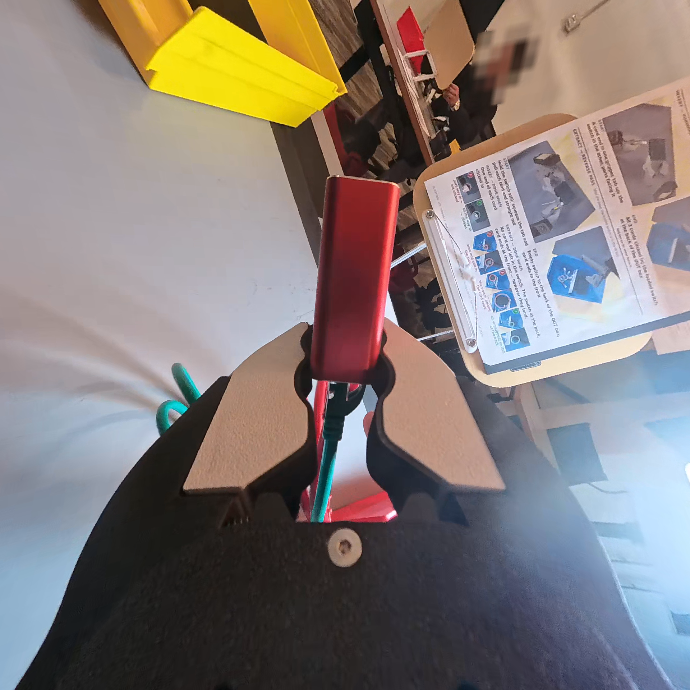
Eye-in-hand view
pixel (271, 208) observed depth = 0.39 m
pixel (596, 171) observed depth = 0.38 m
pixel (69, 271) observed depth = 0.20 m
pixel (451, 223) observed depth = 0.42 m
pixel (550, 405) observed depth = 3.21 m
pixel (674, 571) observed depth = 0.41 m
